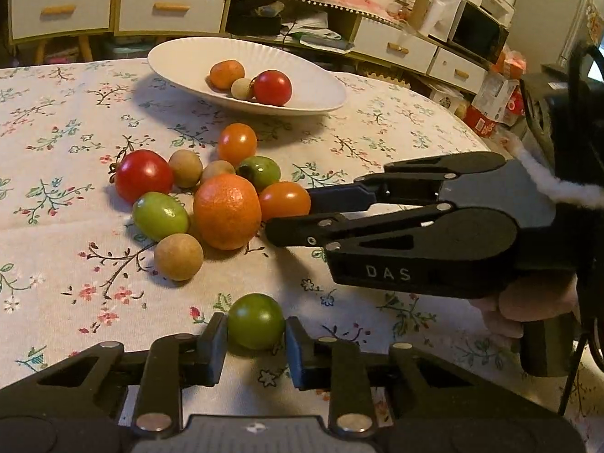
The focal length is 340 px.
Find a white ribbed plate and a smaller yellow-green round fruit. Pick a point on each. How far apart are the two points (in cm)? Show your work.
White ribbed plate: pixel (185, 61), depth ≈ 32.5 cm
Smaller yellow-green round fruit: pixel (177, 255), depth ≈ 16.6 cm
Difference in the image plane ≈ 20.7 cm
Depth difference = 32.5 - 16.6 = 15.9 cm
Distance = √(difference in the image plane² + depth difference²) = √(20.7² + 15.9²) = 26.1 cm
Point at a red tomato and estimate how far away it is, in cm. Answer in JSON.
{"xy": [142, 172], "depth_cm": 19.4}
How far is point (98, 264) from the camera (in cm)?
17.3
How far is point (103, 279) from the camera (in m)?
0.168
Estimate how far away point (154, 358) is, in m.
0.088
